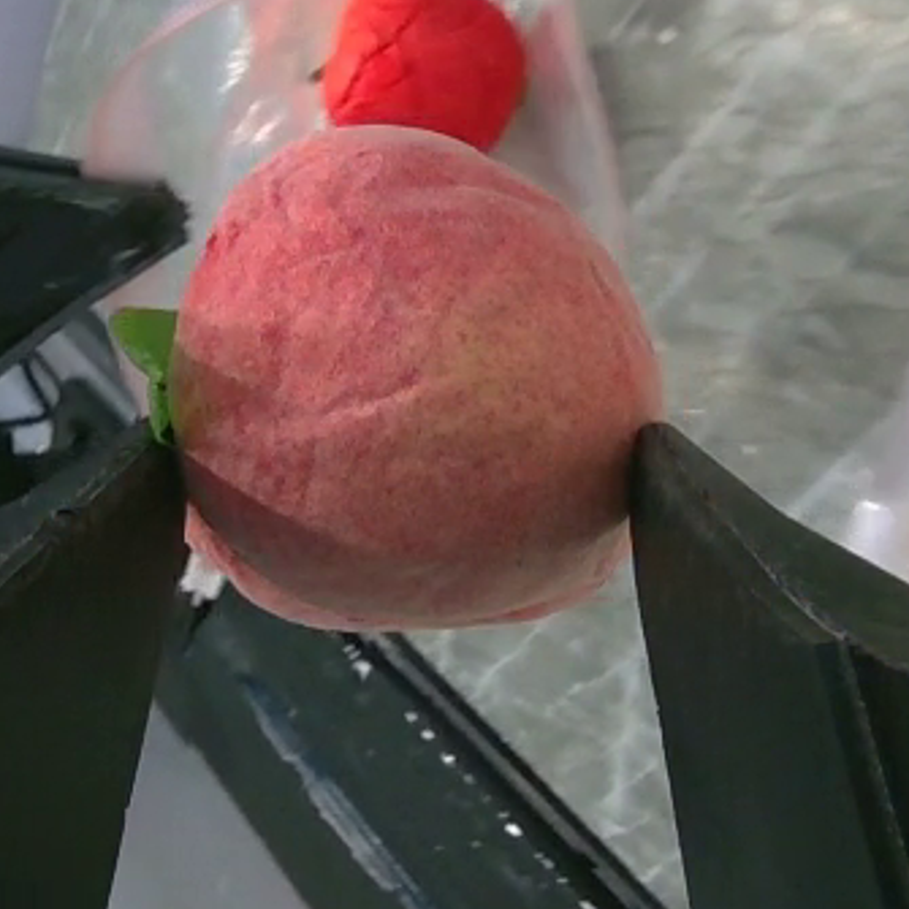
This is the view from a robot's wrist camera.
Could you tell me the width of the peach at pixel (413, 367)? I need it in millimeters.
62 millimeters
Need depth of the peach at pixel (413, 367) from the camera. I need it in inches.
4.9 inches
